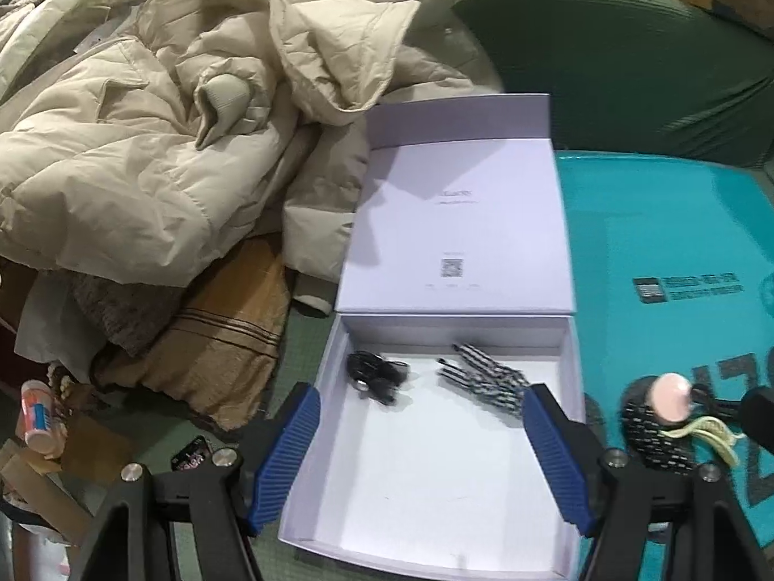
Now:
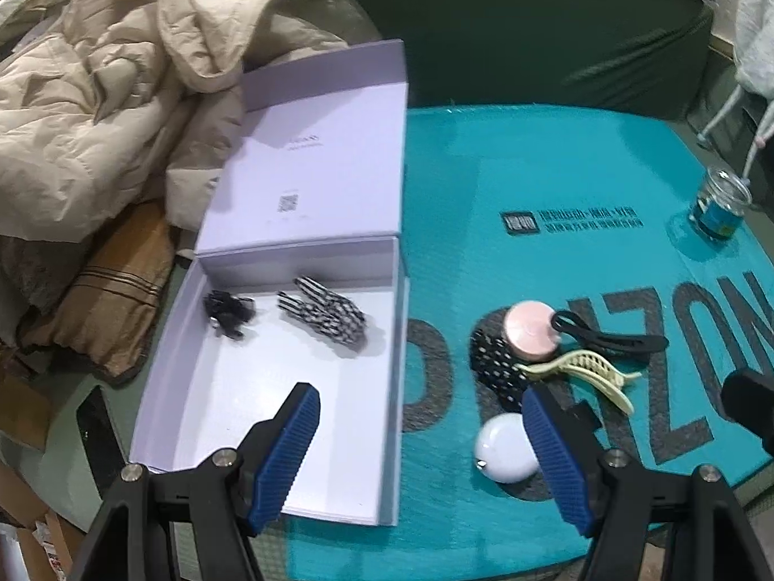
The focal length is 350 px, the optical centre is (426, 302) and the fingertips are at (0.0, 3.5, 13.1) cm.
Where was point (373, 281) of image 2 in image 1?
[537, 350]
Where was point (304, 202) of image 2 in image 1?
[468, 268]
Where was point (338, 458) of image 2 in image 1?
[512, 524]
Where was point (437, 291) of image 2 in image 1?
[589, 359]
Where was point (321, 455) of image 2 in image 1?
[495, 522]
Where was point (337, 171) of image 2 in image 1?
[499, 234]
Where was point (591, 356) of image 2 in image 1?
[713, 421]
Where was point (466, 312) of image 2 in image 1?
[614, 380]
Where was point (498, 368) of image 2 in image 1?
[648, 435]
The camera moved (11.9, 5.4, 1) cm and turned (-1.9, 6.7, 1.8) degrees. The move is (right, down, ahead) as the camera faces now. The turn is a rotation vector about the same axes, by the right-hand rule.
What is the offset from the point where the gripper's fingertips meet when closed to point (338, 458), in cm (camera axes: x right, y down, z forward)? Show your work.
Match in image 1: (512, 524)
Lens distortion: too large to triangulate
Depth ≈ 25.7 cm
Right of the camera ≈ -7.2 cm
Down from the camera ≈ 12.7 cm
Offset = (right, down, depth) - fingertips = (-7.2, 12.7, 25.7) - (0.0, 3.5, 13.1) = (-7.2, 9.2, 12.6) cm
Would the fingertips close on that exact spot? no
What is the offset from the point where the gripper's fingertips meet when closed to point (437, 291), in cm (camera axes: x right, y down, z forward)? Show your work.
Match in image 1: (589, 359)
Lens distortion: too large to triangulate
Depth ≈ 34.9 cm
Right of the camera = (x - centre x) * depth / focal length = (437 - 426) * 34.9 / 350 = 1.1 cm
Down from the camera = (y - centre y) * depth / focal length = (291 - 302) * 34.9 / 350 = -1.1 cm
Offset = (right, down, depth) - fingertips = (1.1, -1.1, 34.9) - (0.0, 3.5, 13.1) = (1.1, -4.6, 21.8) cm
Would the fingertips close on that exact spot? no
